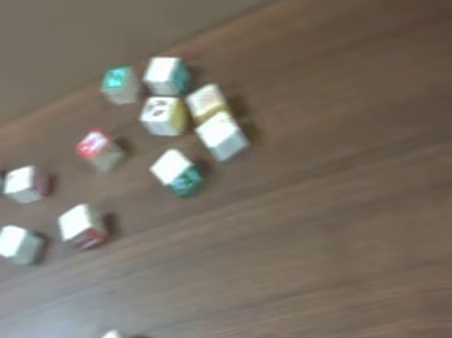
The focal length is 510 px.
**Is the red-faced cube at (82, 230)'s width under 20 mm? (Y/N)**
N

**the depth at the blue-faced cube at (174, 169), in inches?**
19 in

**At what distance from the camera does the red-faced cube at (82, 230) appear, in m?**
0.50 m

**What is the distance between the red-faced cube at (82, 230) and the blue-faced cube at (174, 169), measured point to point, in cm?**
11 cm

